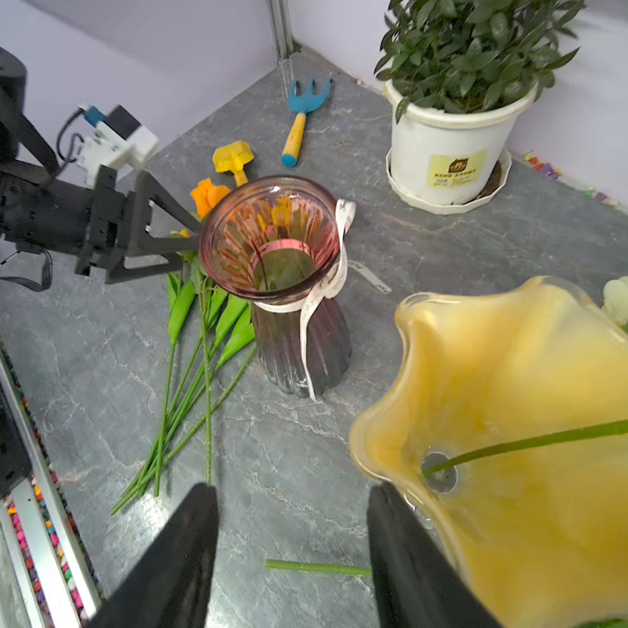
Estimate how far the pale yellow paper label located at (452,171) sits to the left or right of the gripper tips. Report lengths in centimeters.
right: 19.3

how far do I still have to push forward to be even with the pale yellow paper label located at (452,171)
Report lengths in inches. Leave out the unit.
15.3

